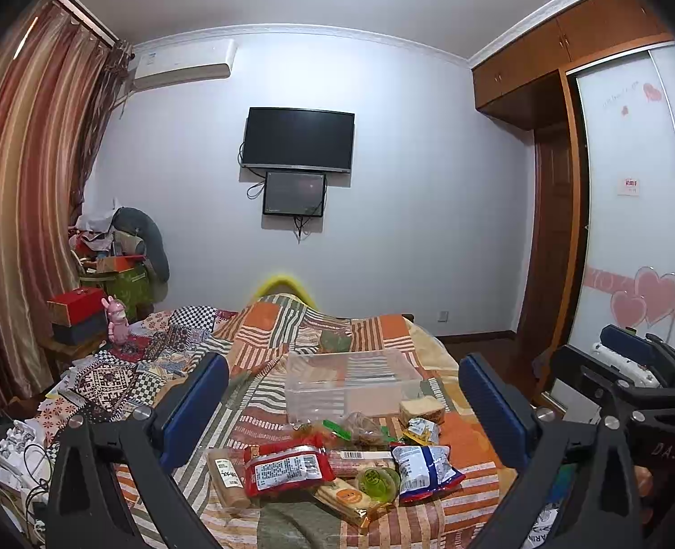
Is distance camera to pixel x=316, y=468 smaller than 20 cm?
Nope.
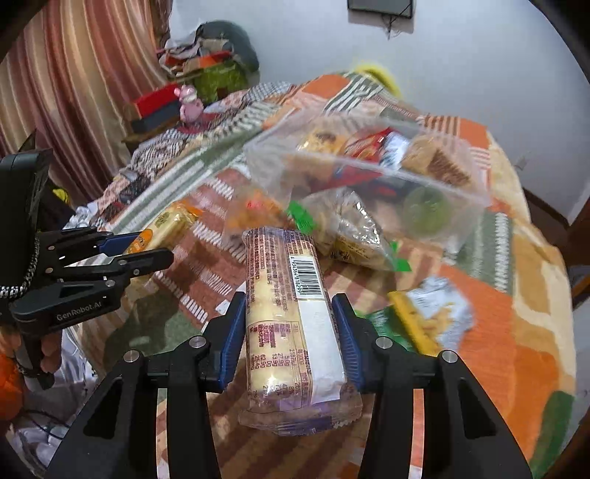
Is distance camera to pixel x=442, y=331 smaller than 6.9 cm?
Nope.
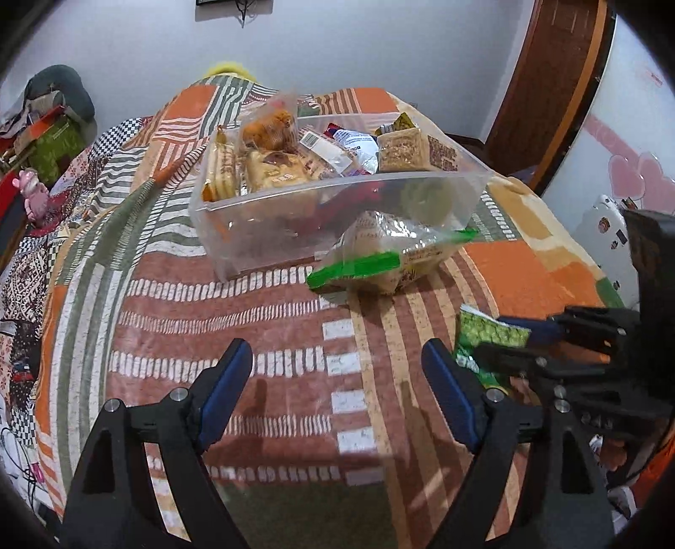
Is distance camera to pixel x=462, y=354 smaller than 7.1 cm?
Nope.
